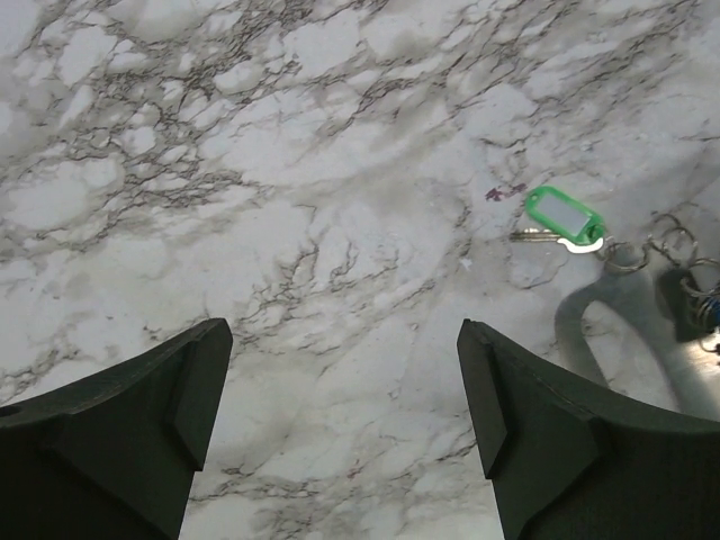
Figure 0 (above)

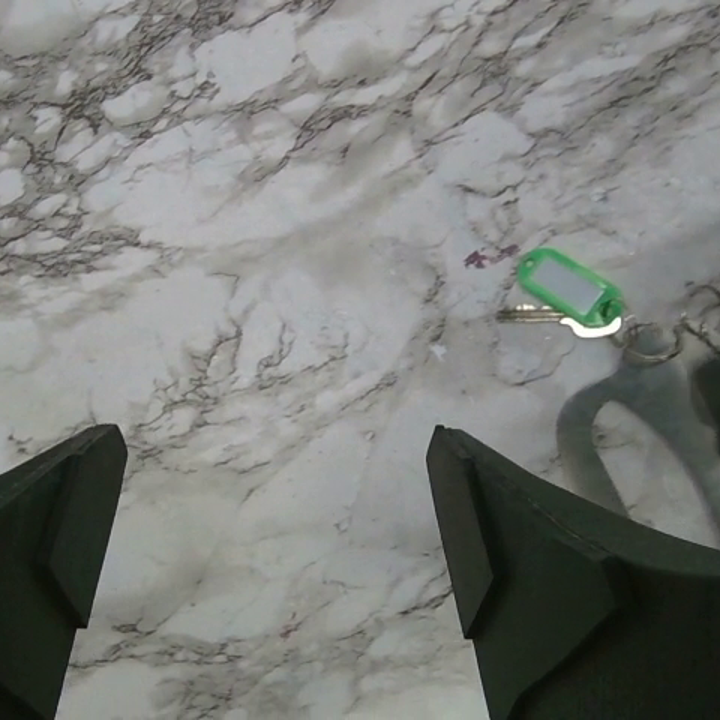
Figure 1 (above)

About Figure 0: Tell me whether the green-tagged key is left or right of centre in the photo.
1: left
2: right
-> 2
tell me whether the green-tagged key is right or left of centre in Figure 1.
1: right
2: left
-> 1
